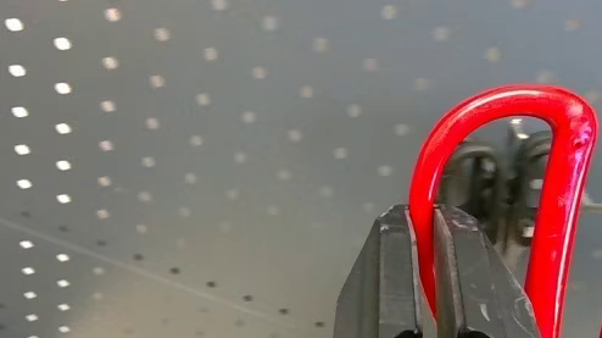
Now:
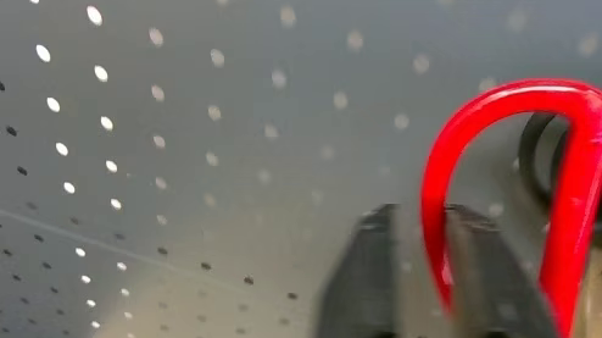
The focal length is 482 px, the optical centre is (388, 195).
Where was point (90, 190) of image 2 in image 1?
[80, 202]
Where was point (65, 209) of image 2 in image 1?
[55, 218]
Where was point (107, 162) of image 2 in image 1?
[101, 178]
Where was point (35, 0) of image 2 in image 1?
[62, 46]
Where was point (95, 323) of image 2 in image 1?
[64, 328]
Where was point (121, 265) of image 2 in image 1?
[99, 270]
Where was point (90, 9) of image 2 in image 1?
[106, 55]
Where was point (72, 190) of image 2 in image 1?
[65, 201]
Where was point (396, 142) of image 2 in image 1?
[339, 166]
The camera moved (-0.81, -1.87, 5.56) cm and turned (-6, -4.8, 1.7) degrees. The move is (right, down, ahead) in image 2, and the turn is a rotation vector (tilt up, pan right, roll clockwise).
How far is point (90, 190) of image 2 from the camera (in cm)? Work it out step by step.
Match in image 1: (80, 202)
Lens distortion: small
Corrected for the turn = (80, 202) rotated by (6, 4.8, -1.7) degrees = (133, 160)
Disparity in x = 133 - 90 = 43 px
Pixels from centre = 133 - 388 = -255 px
Depth = (focal length * move right - pixels from centre * move ahead) / disparity = (482 * (-0.81) - (-255) * 5.56) / 43 = (-390.42 - (-1417.8)) / 43 = 1027.38 / 43 = 23.9 cm
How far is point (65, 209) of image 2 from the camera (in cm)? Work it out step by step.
Match in image 1: (55, 218)
Lens distortion: small
Corrected for the turn = (55, 218) rotated by (6, 4.8, -1.7) degrees = (112, 176)
Disparity in x = 112 - 65 = 47 px
Pixels from centre = 112 - 388 = -276 px
Depth = (focal length * move right - pixels from centre * move ahead) / disparity = (482 * (-0.81) - (-276) * 5.56) / 47 = (-390.42 - (-1534.56)) / 47 = 1144.14 / 47 = 24.3 cm
